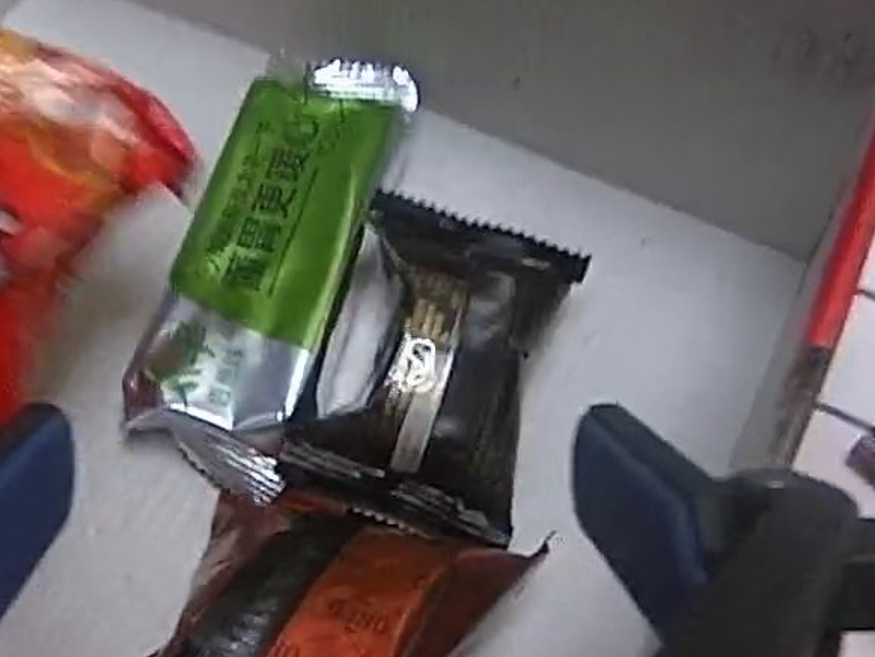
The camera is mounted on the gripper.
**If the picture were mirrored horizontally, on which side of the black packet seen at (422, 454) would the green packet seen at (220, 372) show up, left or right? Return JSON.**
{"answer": "right"}

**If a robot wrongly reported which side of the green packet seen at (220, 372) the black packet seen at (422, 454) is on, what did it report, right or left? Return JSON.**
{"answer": "left"}

